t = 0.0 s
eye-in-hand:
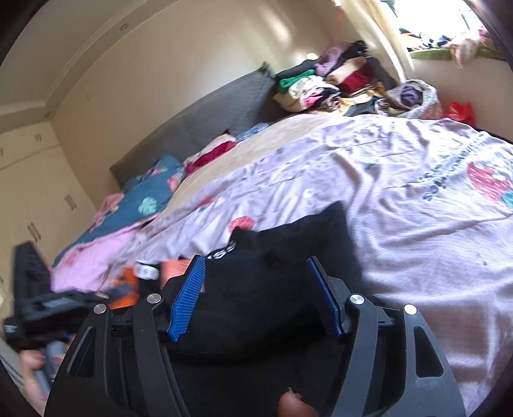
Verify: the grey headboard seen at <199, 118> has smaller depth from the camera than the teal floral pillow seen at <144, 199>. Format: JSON {"value": false}
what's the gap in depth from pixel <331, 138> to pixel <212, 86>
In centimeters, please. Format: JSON {"value_cm": 132.4}
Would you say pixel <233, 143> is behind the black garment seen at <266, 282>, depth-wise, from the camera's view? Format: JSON {"value": true}
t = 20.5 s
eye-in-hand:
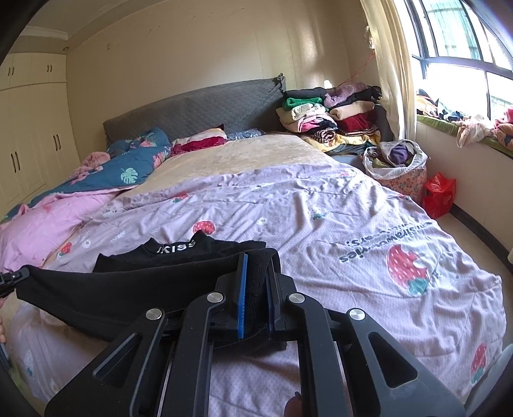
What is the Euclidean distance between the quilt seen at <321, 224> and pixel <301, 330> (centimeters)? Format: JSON {"value_cm": 37.5}
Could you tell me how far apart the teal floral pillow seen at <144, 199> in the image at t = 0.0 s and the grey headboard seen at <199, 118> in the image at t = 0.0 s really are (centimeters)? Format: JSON {"value_cm": 121.9}
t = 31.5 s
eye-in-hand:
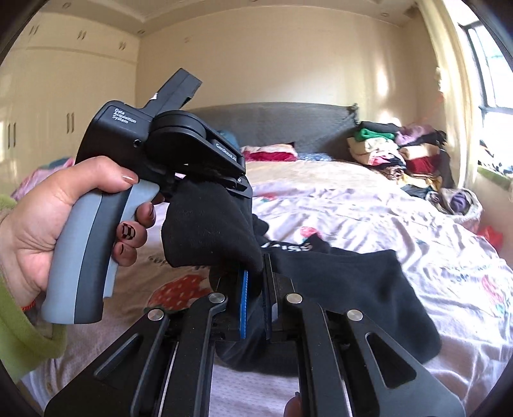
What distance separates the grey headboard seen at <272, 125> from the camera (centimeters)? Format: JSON {"value_cm": 191.6}
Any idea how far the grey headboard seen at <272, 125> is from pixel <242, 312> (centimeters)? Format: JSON {"value_cm": 206.9}
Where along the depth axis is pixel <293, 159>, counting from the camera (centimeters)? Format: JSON {"value_cm": 163.5}
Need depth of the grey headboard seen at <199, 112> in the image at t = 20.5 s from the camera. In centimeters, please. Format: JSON {"value_cm": 182.9}
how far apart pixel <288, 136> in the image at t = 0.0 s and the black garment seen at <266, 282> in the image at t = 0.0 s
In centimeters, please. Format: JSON {"value_cm": 88.0}
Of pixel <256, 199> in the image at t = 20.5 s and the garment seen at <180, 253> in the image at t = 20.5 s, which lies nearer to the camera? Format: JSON {"value": "garment seen at <180, 253> in the image at t = 20.5 s"}
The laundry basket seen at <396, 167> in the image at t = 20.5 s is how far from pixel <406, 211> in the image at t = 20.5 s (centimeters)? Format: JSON {"value_cm": 100.4}
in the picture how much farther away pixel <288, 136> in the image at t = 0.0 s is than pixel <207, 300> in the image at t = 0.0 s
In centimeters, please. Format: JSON {"value_cm": 71.9}
